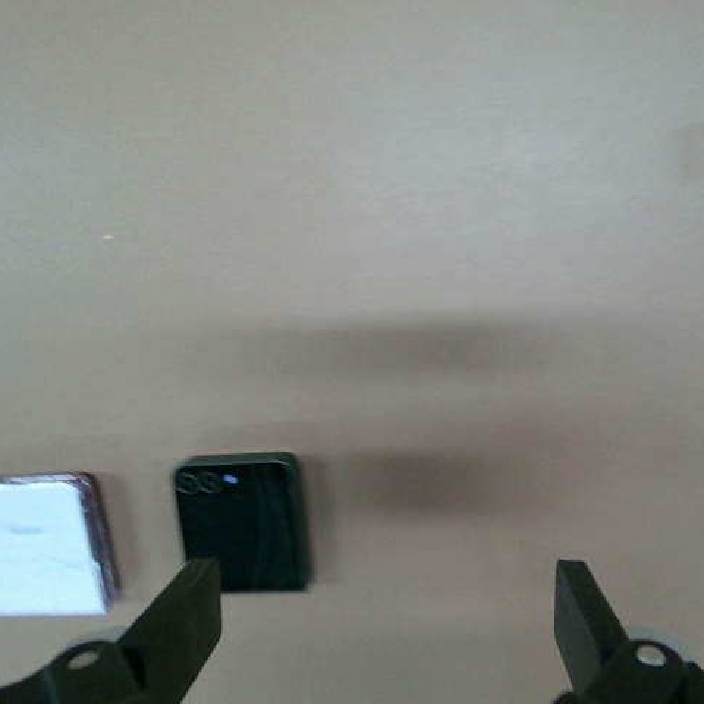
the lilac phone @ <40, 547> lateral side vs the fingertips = Left.
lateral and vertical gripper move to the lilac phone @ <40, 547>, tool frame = Left: 21.7 cm, down: 6.4 cm.
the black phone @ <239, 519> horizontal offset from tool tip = Left: 9.6 cm.
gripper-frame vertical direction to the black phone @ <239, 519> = Down.
